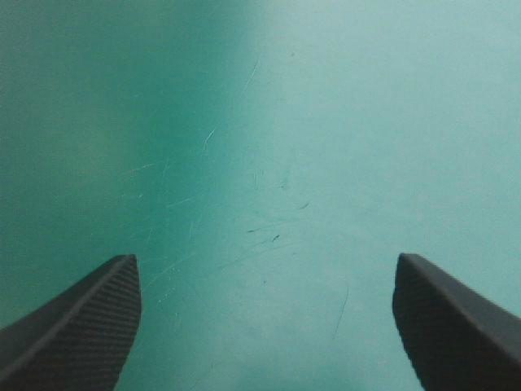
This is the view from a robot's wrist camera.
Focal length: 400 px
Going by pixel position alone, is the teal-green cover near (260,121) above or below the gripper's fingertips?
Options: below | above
above
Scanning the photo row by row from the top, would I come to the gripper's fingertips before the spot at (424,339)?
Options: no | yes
yes
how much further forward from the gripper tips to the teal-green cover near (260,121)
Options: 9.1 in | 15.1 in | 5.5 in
9.1 in
